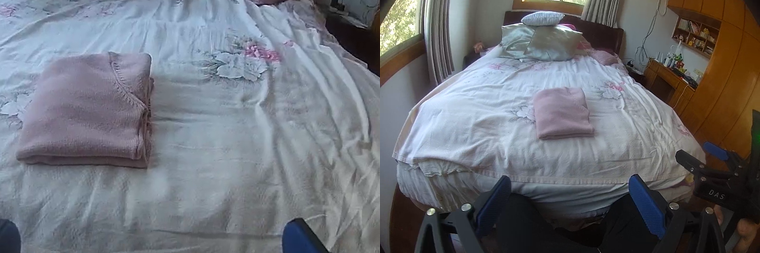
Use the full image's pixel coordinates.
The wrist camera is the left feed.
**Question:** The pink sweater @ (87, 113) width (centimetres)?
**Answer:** I'd put it at 22.6 centimetres.

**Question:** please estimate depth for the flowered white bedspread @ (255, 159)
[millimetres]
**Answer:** Close to 524 millimetres.

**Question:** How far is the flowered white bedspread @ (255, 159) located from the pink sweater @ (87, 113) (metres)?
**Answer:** Approximately 0.294 metres.

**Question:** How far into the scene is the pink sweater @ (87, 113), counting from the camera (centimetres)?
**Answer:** 53.1 centimetres.

